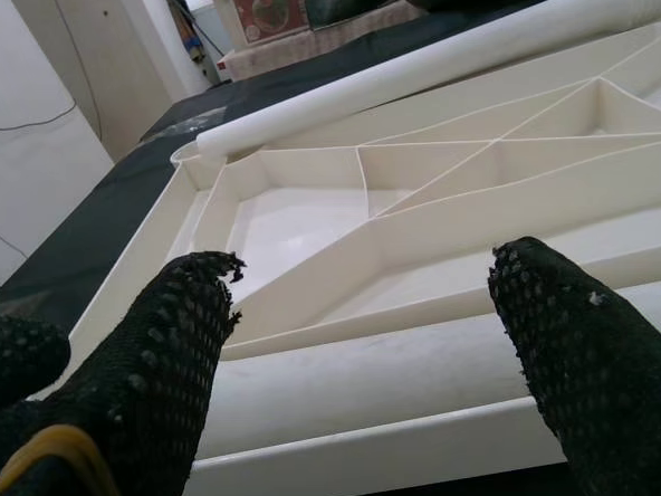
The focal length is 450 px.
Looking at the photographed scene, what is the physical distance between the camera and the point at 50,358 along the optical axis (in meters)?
0.113

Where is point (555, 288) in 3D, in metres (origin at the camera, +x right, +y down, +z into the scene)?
(0.039, 0.007, 0.078)

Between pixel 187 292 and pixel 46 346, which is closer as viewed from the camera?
pixel 187 292

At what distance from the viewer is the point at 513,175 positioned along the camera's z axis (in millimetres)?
250

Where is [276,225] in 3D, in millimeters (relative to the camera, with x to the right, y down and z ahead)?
(-38, -16, 317)

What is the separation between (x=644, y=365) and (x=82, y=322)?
241mm

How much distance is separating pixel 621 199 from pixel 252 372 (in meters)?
0.183

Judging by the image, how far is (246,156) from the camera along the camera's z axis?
1.255 ft

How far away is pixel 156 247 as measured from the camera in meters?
0.314

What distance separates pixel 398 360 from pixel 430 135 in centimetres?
20.1

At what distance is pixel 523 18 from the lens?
1.115ft

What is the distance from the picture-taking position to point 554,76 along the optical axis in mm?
332

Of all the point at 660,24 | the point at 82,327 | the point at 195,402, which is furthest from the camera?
the point at 660,24

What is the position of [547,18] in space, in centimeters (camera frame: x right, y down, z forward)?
(16.4, -17.3, 33.5)

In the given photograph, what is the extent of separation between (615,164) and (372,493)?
177 millimetres

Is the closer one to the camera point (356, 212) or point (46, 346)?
point (46, 346)

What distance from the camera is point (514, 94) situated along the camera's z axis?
33.8 cm

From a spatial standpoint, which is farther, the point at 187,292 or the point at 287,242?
the point at 287,242

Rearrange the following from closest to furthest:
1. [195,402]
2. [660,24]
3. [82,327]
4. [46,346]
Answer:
[195,402]
[46,346]
[82,327]
[660,24]

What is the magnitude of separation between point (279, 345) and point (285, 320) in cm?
3.5

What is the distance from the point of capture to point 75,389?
2.33 inches

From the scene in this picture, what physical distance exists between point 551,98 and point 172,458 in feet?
1.004

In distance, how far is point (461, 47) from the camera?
34.4 centimetres
